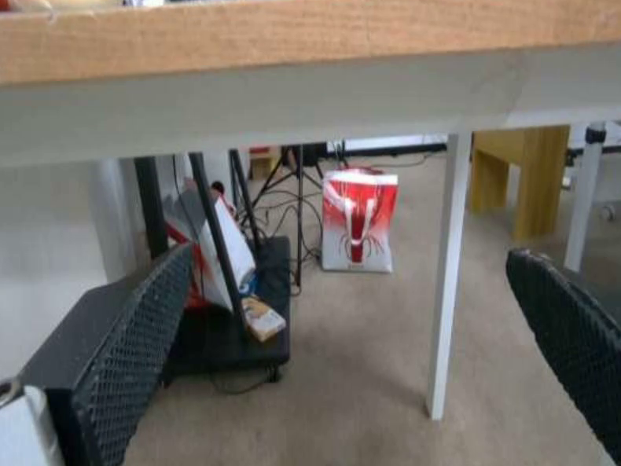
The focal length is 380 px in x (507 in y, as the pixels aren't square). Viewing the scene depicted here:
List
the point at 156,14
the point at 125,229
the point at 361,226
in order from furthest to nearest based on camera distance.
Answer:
1. the point at 361,226
2. the point at 125,229
3. the point at 156,14

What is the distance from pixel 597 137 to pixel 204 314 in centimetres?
131.9

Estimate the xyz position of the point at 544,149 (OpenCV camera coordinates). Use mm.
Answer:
(1031, -275, 1660)

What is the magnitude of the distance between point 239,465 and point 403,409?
1.426 ft

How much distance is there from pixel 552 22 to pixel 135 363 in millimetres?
178

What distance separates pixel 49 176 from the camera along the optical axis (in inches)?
33.14

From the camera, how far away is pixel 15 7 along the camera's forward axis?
0.250m

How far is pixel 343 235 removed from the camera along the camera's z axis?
1.543 meters

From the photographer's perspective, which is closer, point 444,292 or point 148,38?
point 148,38

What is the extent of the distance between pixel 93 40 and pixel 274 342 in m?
1.023

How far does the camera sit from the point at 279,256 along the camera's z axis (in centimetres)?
154.9

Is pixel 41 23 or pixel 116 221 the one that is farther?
pixel 116 221

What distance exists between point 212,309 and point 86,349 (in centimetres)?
125.0

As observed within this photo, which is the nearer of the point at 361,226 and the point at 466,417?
the point at 466,417

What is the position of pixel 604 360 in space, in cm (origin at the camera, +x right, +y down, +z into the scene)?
(6.4, 2.1, 8.1)

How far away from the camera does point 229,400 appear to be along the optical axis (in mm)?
1071

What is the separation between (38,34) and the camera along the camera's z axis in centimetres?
15.8

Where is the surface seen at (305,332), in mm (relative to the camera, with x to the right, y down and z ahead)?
(-16, 253, 1290)

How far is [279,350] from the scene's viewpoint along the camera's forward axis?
1105mm

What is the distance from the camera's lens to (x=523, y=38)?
158 millimetres

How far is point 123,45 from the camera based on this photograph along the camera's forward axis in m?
0.159

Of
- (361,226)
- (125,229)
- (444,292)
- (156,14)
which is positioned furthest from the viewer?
(361,226)

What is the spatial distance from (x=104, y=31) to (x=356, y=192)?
4.514 feet
